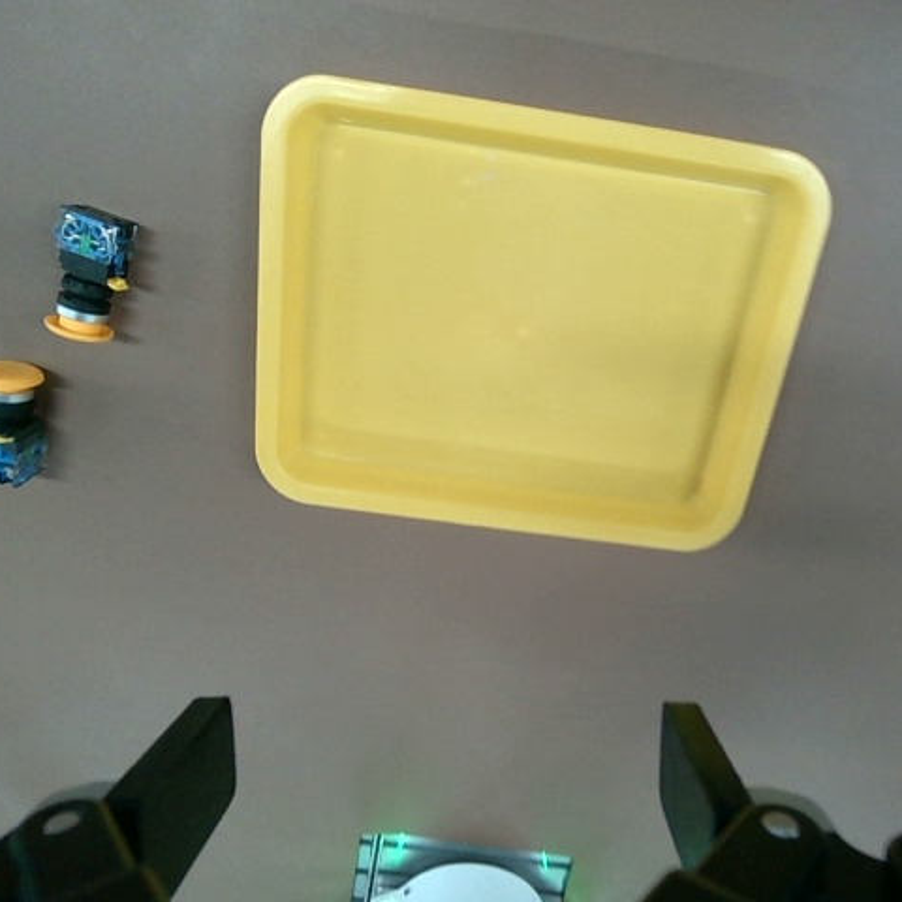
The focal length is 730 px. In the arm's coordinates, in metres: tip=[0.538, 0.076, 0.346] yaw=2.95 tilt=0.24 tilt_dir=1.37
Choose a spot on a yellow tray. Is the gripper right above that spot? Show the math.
Yellow tray: pixel (540, 312)
Going straight down, the gripper lands at: (483, 361)
Error right in the picture ≈ 0.037 m
Error up in the picture ≈ 0.033 m
Picture right, in the arm's axes = (cos(yaw), sin(yaw)) = (cos(2.95), sin(2.95)) = (-0.982, 0.190)
Picture up, in the arm's axes = (-sin(yaw), cos(yaw)) = (-0.190, -0.982)
Move = error right × picture right + error up × picture up = 0.037 × (-0.982, 0.190) + 0.033 × (-0.190, -0.982) = (-0.043, -0.025) m
Goal = tip + move = (0.538, 0.076) + (-0.043, -0.025) = (0.495, 0.051) m
Length of the move = √((-0.043)² + (-0.025)²) = 0.050 m
Lined up (within 0.02 m)? 0.050 ≥ 0.02, so no
